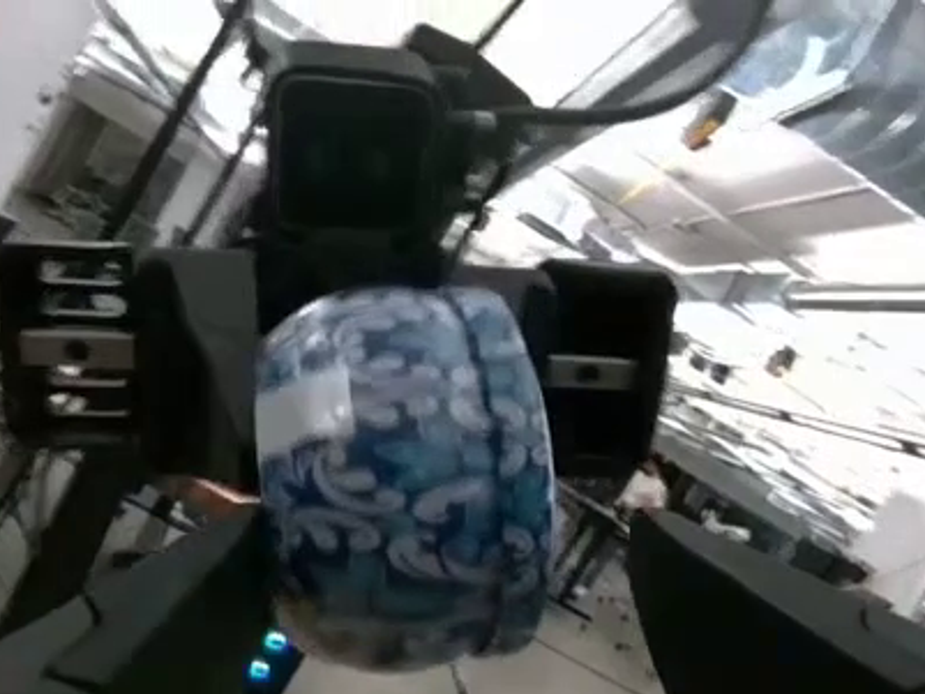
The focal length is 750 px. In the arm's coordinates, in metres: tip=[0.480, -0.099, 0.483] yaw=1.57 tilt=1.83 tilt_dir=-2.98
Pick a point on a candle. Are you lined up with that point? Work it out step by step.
Candle: pixel (402, 471)
Going straight down, the gripper lands at: (406, 623)
Error right in the picture ≈ -0.013 m
Error up in the picture ≈ -0.007 m (measured parallel to the ground, though from here the point appears above the landing spot)
Picture right, in the arm's axes = (cos(yaw), sin(yaw)) = (cos(1.57), sin(1.57)) = (0.001, 1.000)
Picture up, in the arm's axes = (-sin(yaw), cos(yaw)) = (-1.000, 0.001)
Move = error right * picture right + error up * picture up = -0.013 * (0.001, 1.000) + (-0.007) * (-1.000, 0.001) = (0.007, -0.013) m
Goal = tip + move = (0.480, -0.099) + (0.007, -0.013) = (0.487, -0.112) m
Length of the move = sqrt(0.007^2 + (-0.013)^2) = 0.015 m
Lined up (within 0.02 m)? 0.015 < 0.02, so yes
